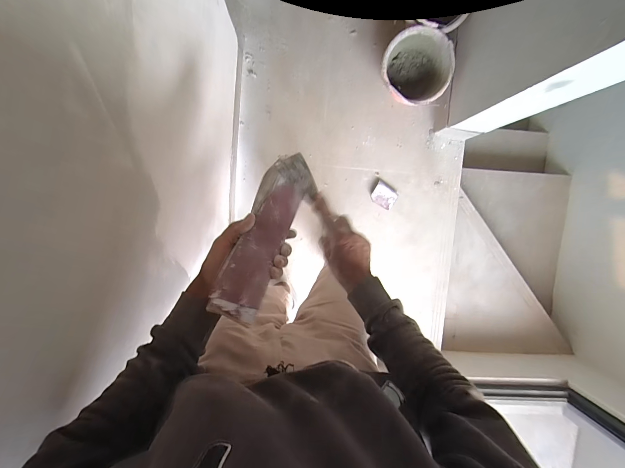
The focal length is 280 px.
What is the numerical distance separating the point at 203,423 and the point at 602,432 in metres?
1.603

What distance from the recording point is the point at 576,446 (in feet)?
4.381

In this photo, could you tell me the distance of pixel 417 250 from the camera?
4.012 ft

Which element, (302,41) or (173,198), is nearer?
(173,198)

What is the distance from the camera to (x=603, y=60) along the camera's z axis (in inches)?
25.88

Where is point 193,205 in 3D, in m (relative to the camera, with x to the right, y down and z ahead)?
(-0.283, -0.068, 0.672)

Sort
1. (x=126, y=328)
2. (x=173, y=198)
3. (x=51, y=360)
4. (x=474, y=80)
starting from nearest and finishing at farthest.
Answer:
(x=51, y=360), (x=126, y=328), (x=173, y=198), (x=474, y=80)

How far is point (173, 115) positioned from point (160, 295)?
1.099ft

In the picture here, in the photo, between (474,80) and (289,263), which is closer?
(474,80)

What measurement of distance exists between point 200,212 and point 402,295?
3.035ft

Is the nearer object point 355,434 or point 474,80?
point 355,434

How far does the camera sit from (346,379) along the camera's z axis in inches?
11.40

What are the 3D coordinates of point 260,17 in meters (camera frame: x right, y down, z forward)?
(-0.194, -0.820, 1.065)

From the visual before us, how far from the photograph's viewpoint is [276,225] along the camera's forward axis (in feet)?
1.383

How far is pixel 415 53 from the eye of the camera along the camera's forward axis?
3.421ft

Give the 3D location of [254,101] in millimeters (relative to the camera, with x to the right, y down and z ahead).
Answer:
(-229, -522, 1114)

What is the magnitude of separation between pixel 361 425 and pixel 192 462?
0.127 meters

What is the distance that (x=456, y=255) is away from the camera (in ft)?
4.530

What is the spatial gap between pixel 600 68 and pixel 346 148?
0.724 m

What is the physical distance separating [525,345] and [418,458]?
1.695 metres

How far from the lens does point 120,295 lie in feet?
1.339

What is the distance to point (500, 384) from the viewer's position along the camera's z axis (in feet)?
4.131

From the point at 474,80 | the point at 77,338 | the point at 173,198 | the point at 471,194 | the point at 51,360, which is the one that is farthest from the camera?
the point at 471,194
